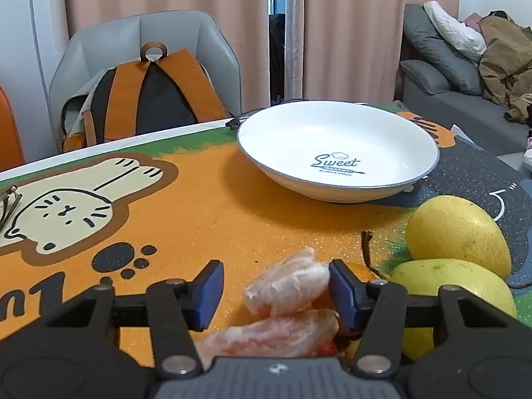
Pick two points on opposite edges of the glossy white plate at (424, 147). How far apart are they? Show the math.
True size ≈ 18.7 cm
Edge pixels: (238, 144), (438, 160)
Apparent size = sqrt((438 - 238)^2 + (160 - 144)^2) = 201 px
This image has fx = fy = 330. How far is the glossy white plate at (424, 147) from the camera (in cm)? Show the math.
Distance = focal length * true size / apparent size = 330 * 18.7 / 201 = 30.7 cm
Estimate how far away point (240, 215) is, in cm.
28.3
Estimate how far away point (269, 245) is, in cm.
25.0
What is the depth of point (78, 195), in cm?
30.5
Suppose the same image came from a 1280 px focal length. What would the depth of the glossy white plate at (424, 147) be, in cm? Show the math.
Distance = focal length * true size / apparent size = 1280 * 18.7 / 201 = 119.1 cm
